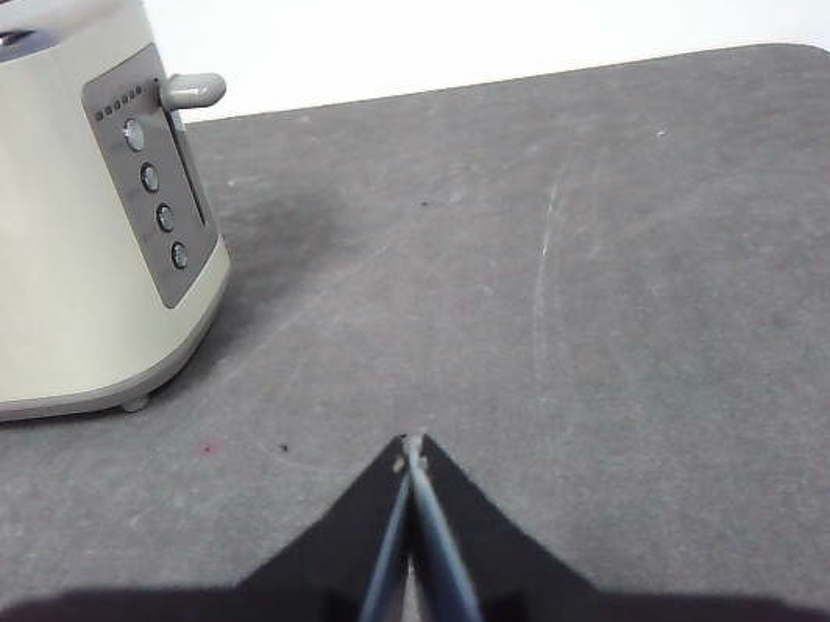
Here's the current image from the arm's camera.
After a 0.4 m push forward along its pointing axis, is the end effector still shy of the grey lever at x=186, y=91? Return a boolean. false
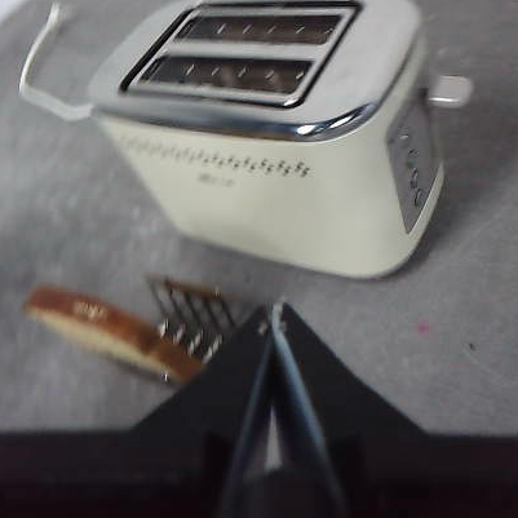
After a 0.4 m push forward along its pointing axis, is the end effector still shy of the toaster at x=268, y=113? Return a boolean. false
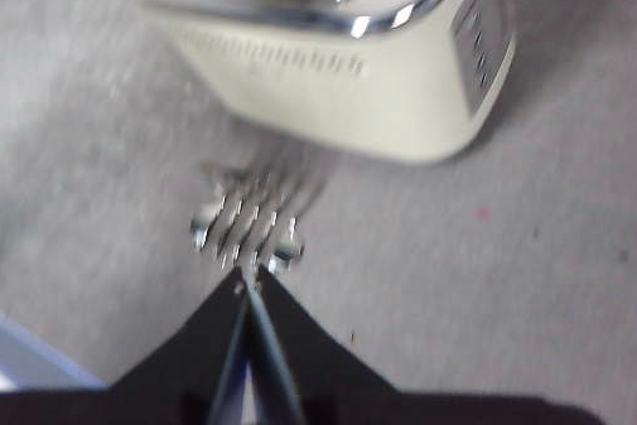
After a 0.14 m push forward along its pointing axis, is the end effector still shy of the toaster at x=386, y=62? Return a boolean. true
